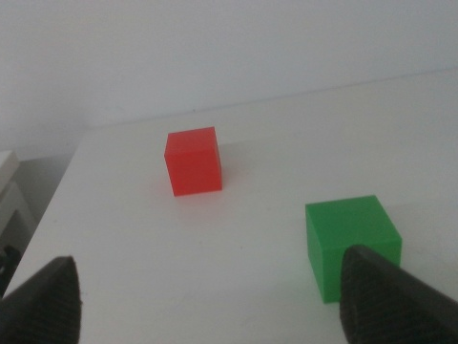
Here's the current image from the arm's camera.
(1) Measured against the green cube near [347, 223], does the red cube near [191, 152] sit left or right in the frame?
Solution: left
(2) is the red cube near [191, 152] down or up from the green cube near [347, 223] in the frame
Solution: up
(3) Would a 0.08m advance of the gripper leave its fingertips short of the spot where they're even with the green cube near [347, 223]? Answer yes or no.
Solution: Yes
